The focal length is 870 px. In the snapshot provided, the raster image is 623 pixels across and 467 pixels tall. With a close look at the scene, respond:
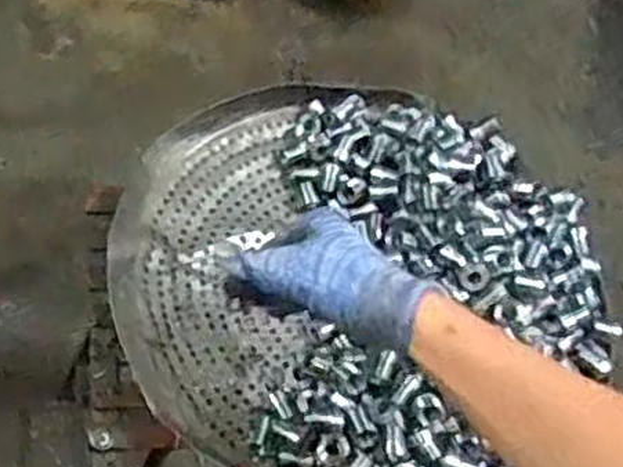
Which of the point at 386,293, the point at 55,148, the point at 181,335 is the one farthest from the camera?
the point at 55,148

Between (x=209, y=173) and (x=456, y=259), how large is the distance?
8.64 inches

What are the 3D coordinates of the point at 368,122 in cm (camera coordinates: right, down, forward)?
(4.6, -9.7, 78.5)

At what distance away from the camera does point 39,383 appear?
49.11 inches

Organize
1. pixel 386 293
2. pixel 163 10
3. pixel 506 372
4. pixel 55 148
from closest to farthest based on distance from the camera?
pixel 506 372 < pixel 386 293 < pixel 55 148 < pixel 163 10

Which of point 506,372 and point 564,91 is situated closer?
point 506,372

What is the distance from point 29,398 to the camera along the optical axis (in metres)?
1.236

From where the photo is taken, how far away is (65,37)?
1.721 m

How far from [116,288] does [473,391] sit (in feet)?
0.950

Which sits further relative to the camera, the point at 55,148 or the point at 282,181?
the point at 55,148

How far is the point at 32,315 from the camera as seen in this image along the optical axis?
1.363 meters

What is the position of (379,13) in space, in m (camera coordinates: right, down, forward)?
(0.126, -0.438, 1.799)

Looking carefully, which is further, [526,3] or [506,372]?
[526,3]

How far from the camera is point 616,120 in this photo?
190.6 centimetres

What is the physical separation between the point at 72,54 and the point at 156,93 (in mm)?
188

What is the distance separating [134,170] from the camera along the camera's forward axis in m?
0.727

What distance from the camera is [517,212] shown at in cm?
76.0

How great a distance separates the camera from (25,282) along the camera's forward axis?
140.7cm

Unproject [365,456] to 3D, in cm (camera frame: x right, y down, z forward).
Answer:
(3.5, 15.6, 62.3)

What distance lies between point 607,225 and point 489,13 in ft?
1.705

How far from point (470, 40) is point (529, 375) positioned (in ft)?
5.211

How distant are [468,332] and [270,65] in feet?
4.578

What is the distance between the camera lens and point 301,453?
2.040ft
